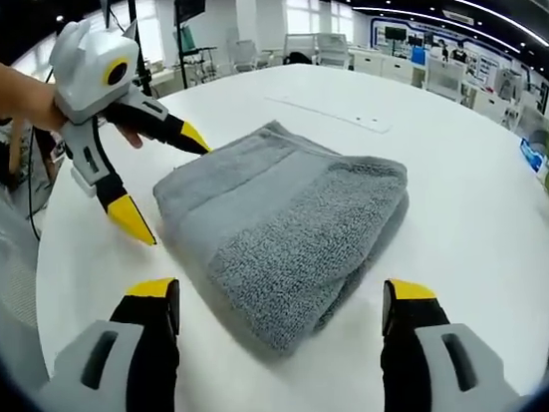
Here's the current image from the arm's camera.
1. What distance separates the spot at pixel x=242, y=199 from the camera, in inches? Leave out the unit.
6.4
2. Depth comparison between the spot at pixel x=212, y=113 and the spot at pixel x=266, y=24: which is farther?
spot at pixel x=266, y=24
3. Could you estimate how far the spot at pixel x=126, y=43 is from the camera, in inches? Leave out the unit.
4.0
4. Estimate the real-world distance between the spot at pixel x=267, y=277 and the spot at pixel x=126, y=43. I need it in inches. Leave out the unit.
8.3
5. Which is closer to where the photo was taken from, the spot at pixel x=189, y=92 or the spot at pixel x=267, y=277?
spot at pixel x=267, y=277
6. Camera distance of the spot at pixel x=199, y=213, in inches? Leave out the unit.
6.0
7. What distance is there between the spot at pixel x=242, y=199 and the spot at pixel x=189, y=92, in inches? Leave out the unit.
28.3
